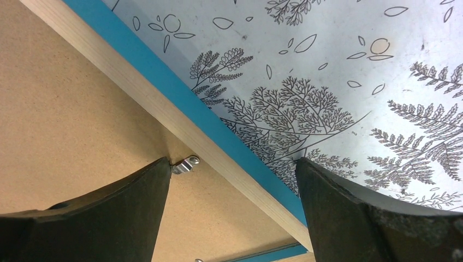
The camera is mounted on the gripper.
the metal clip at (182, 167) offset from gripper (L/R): left: 3 centimeters
